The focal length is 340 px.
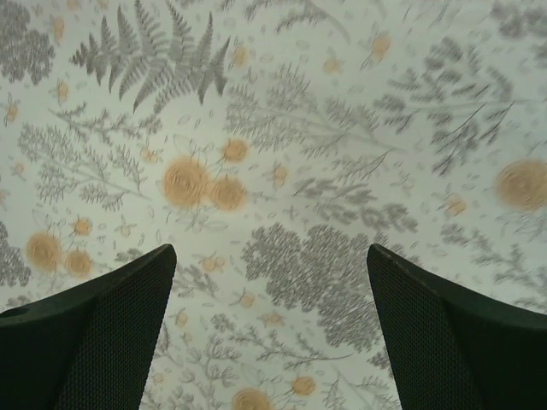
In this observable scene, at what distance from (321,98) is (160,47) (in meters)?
0.153

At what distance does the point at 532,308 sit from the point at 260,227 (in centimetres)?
22.9

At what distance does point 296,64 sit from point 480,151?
0.164 metres

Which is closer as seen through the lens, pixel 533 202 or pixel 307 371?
pixel 533 202

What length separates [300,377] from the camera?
0.303m

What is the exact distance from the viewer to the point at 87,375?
0.080m

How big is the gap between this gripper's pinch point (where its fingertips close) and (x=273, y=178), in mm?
150

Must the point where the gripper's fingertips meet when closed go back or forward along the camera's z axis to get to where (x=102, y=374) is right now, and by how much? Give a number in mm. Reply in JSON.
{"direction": "back", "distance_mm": 63}

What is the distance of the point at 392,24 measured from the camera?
26.4 centimetres

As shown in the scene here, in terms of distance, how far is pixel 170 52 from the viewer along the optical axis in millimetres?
298

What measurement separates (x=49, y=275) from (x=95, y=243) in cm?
6.6

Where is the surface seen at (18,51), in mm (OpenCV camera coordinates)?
(-250, -154, 325)

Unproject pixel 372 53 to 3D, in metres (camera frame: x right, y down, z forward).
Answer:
(0.079, -0.125, 0.269)

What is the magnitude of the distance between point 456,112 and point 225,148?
0.628ft

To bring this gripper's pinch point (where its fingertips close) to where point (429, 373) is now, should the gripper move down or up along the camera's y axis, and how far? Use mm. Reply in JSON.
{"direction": "down", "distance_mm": 25}

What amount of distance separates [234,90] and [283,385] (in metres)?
0.270

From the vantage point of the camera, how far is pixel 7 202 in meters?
0.342

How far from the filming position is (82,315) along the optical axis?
78mm

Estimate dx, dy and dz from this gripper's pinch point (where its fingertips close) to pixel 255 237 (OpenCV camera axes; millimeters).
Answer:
(-14, 7, 150)

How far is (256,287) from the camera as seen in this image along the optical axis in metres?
0.303

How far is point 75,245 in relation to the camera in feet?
1.090

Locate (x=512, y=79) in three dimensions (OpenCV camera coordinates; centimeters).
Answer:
(18.2, -9.9, 25.3)

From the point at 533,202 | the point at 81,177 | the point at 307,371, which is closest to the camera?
the point at 533,202

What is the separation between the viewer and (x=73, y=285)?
337mm

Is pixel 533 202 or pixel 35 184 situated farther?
pixel 35 184

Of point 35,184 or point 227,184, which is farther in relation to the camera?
point 35,184

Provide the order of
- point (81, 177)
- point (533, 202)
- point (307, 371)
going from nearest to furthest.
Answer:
point (533, 202), point (307, 371), point (81, 177)
